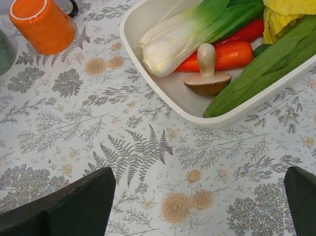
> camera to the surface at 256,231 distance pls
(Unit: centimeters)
41.3
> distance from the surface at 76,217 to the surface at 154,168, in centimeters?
38.7
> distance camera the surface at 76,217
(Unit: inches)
4.3
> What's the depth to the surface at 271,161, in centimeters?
45.3
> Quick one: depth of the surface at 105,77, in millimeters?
595
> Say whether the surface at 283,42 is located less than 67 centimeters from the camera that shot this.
Yes.
